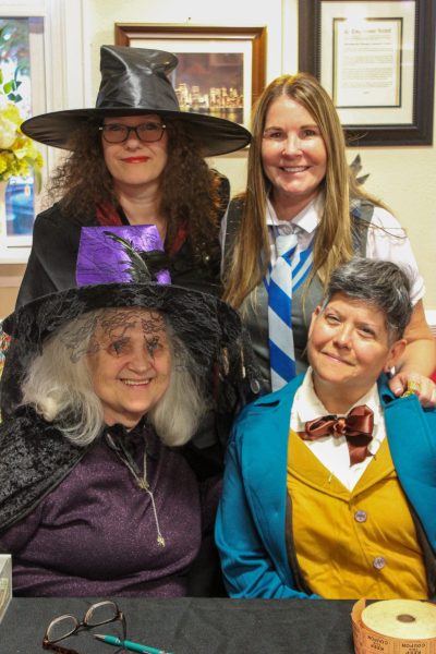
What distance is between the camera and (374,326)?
1714 mm

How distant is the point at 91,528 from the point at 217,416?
42 centimetres

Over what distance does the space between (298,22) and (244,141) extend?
0.94 metres

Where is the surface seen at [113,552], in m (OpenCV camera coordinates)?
(-0.22, 0.47, 1.74)

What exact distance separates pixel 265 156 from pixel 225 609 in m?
1.22

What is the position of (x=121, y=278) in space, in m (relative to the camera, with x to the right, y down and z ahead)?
(-0.20, -0.10, 1.74)

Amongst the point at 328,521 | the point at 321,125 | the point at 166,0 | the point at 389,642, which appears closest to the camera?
the point at 389,642

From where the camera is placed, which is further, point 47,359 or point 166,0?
point 166,0

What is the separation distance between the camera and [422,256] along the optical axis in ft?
10.9

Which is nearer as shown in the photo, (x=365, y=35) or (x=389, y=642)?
(x=389, y=642)

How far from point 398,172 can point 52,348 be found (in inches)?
72.5

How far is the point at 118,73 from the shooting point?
221 cm

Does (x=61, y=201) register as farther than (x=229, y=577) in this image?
Yes

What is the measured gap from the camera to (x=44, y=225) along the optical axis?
2287 millimetres

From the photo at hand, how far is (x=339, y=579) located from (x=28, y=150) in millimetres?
1464

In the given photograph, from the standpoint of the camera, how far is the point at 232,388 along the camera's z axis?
6.47 ft

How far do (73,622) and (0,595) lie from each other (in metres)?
0.14

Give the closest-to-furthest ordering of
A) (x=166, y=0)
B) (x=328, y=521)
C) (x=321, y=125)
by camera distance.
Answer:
(x=328, y=521), (x=321, y=125), (x=166, y=0)

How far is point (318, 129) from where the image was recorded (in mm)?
2143

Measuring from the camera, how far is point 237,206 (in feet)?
7.69

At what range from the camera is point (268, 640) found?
4.28ft

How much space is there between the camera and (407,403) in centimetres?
177

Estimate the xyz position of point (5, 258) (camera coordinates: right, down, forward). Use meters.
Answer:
(-0.83, -0.27, 3.28)
